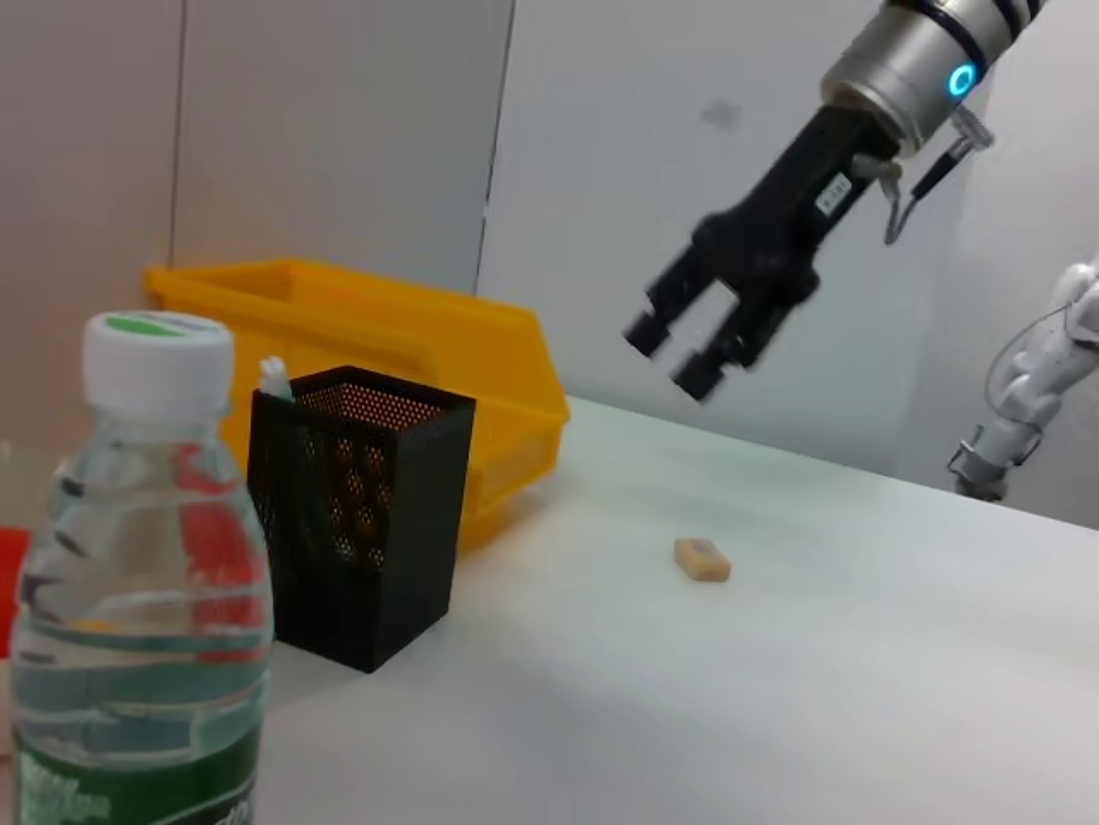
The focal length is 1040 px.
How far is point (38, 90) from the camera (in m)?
0.500
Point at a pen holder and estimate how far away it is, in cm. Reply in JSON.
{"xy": [356, 463], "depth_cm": 42.5}
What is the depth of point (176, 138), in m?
0.589
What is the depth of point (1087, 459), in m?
2.466
